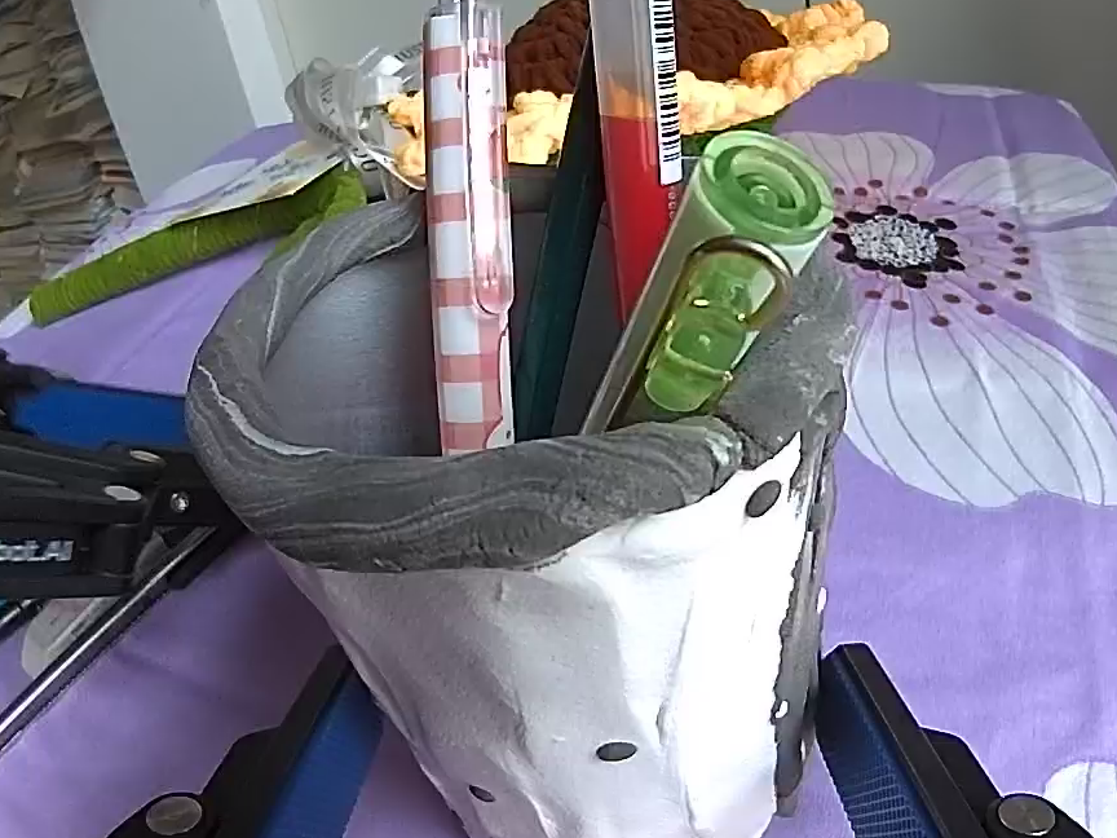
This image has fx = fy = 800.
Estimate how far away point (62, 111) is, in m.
0.883
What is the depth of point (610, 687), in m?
0.075
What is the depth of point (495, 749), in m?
0.085
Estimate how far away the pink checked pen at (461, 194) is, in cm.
9.8
